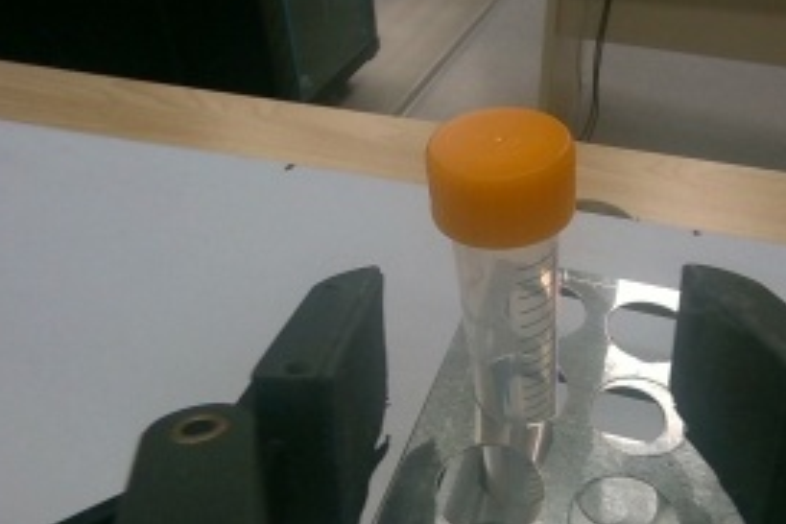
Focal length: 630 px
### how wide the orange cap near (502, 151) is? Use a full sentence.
Width-wise, the orange cap near (502, 151) comes in at 2.0 centimeters.

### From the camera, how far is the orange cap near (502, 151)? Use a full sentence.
The orange cap near (502, 151) lies at roughly 8.6 centimeters from the camera.

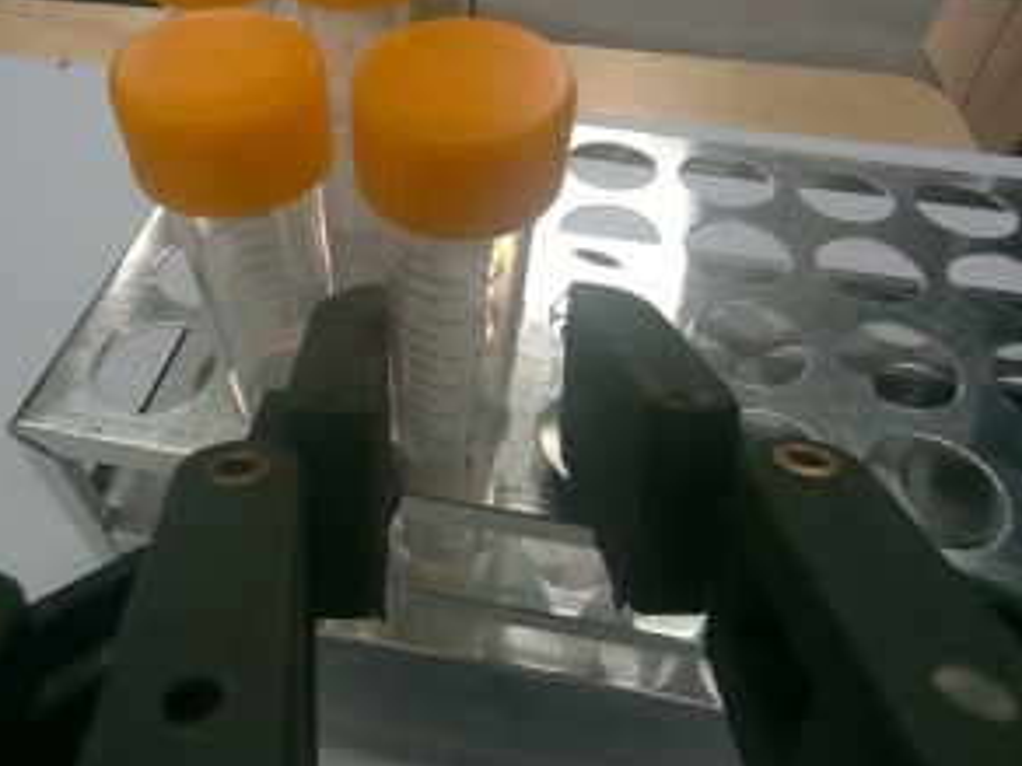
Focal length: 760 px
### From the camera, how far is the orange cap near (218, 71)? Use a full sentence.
The orange cap near (218, 71) lies at roughly 7.1 centimeters from the camera.

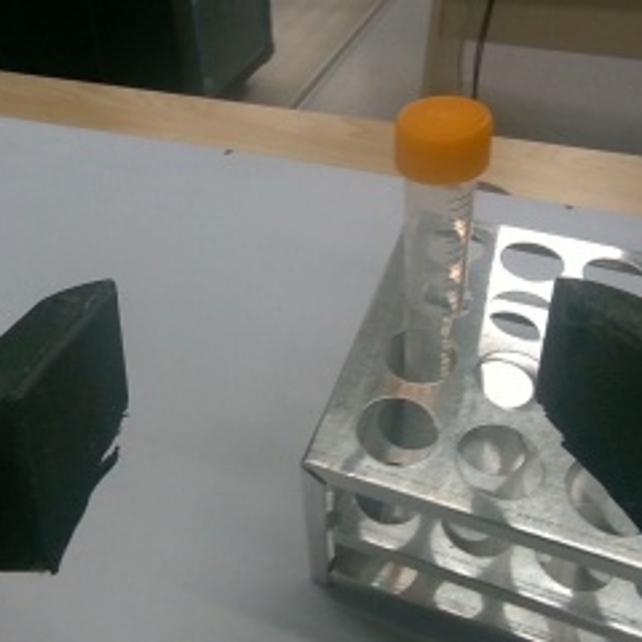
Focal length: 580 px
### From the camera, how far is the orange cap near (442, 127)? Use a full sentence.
The orange cap near (442, 127) lies at roughly 12.5 centimeters from the camera.

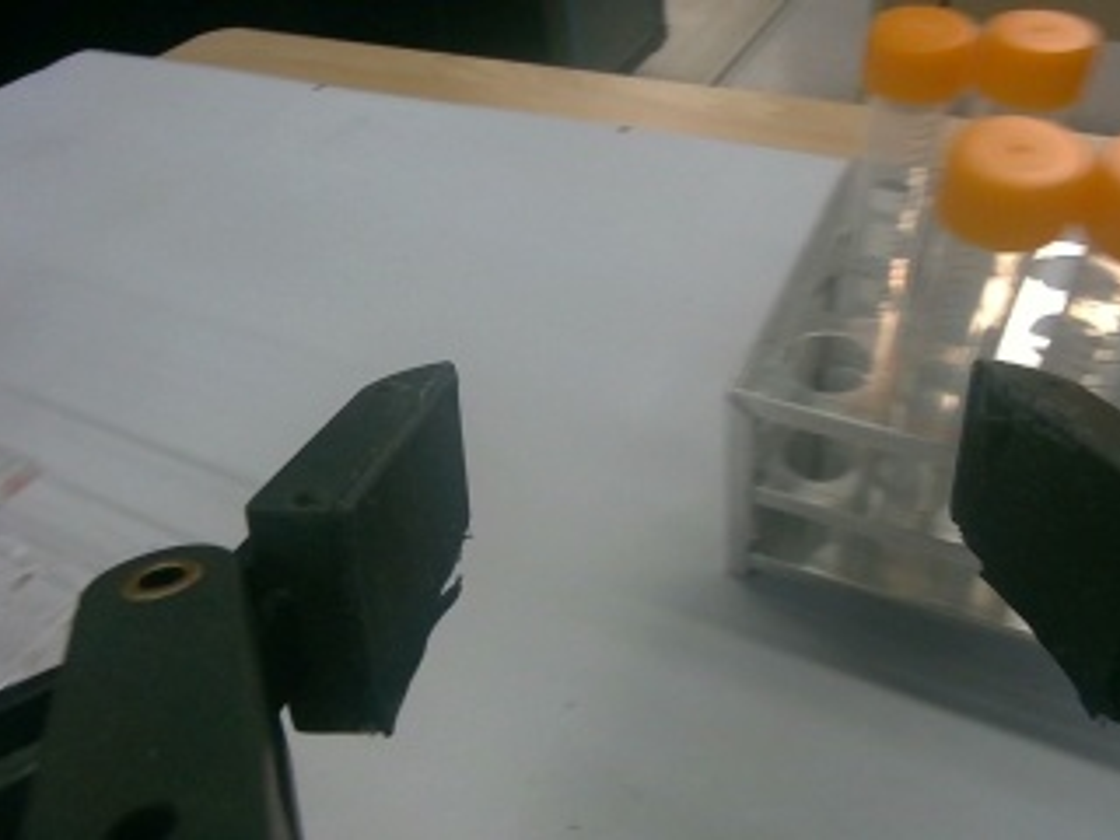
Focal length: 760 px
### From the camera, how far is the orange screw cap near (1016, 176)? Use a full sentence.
The orange screw cap near (1016, 176) lies at roughly 10.8 centimeters from the camera.

